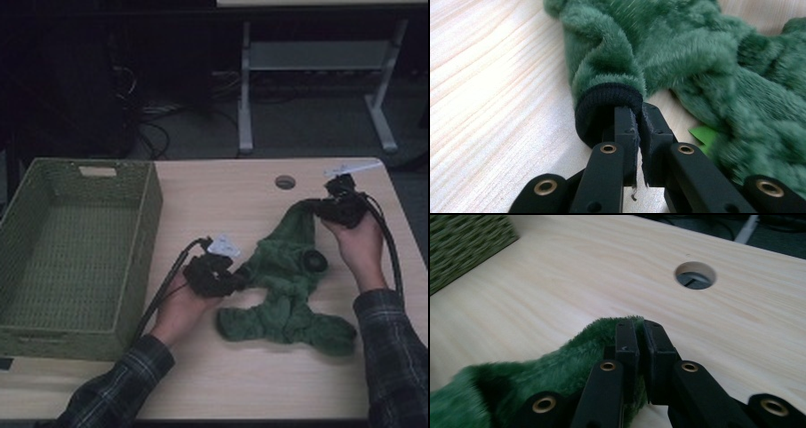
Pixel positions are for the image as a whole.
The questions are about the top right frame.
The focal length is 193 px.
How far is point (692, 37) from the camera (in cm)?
13.0
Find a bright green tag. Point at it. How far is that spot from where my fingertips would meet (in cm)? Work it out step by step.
Where the fingertips would meet: at (634, 119), depth ≈ 11.4 cm
Bright green tag: at (702, 133), depth ≈ 12.2 cm
Ahead = object depth - fingertip depth = 12.2 - 11.4 = 0.8 cm
Right of the fingertips ≈ 4.4 cm
Down from the fingertips ≈ 1.0 cm
Total distance = sqrt(ahead^2 + right^2 + down^2) = sqrt(0.8^2 + 4.4^2 + 1.0^2) = 4.6 cm
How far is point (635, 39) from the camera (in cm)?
12.8
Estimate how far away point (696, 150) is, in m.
0.069
